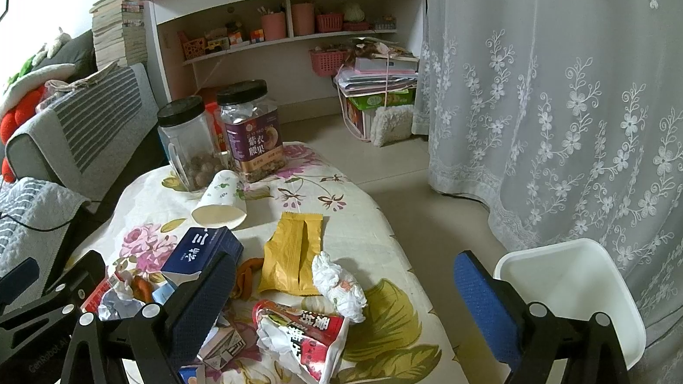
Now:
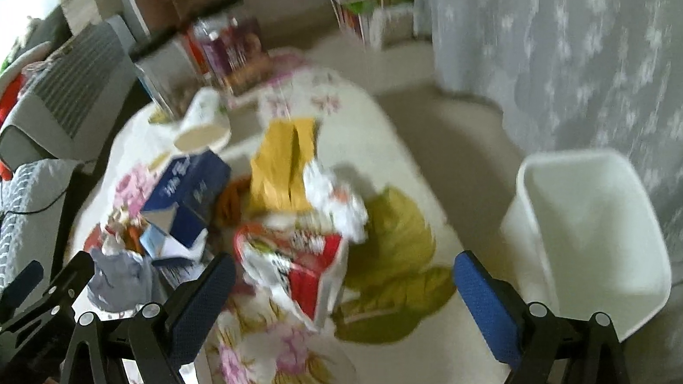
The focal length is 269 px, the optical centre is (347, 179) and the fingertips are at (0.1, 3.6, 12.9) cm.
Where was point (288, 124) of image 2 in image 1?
[299, 217]
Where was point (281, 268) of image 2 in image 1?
[294, 337]
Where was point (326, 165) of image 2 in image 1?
[332, 258]
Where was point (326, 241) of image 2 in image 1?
[330, 320]
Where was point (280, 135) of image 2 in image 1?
[291, 226]
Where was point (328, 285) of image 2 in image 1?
[334, 354]
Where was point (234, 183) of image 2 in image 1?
[248, 263]
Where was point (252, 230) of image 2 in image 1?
[268, 305]
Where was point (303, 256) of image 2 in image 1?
[311, 330]
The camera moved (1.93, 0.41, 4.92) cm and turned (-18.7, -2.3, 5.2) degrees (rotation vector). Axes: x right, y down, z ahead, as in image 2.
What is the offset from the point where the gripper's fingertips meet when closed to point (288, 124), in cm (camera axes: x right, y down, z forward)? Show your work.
Same point in image 1: (299, 217)
Lens distortion: small
Corrected for the turn = (299, 217) rotated by (18.7, 2.3, -5.2) degrees = (310, 132)
Shift in x = 310 - 288 = 22 px
Pixels from centre = 310 - 347 = -37 px
Depth = (focal length × move right - pixels from centre × move ahead) / shift = (269 × 1.93 - (-37) × 4.92) / 22 = (519.17 - (-182.04)) / 22 = 701.21 / 22 = 31.9 cm
Right of the camera ≈ -7.1 cm
Down from the camera ≈ -6.8 cm
Offset = (right, down, depth) - fingertips = (-7.1, -6.8, 31.9) - (0.1, 3.6, 12.9) = (-7.2, -10.4, 19.0) cm
Would the fingertips close on that exact spot? no
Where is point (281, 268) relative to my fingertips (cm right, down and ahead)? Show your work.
Same point in image 1: (294, 337)
Lens distortion: large, but it mostly cancels out here
Corrected for the turn = (294, 337) rotated by (18.7, 2.3, -5.2) degrees = (320, 237)
Shift in x = 320 - 281 = 39 px
Pixels from centre = 320 - 347 = -27 px
Depth = (focal length × move right - pixels from centre × move ahead) / shift = (269 × 1.93 - (-27) × 4.92) / 39 = (519.17 - (-132.84)) / 39 = 652.01 / 39 = 16.7 cm
Right of the camera ≈ -4.3 cm
Down from the camera ≈ 5.8 cm
Offset = (right, down, depth) - fingertips = (-4.3, 5.8, 16.7) - (0.1, 3.6, 12.9) = (-4.4, 2.2, 3.8) cm
Would the fingertips close on that exact spot? no
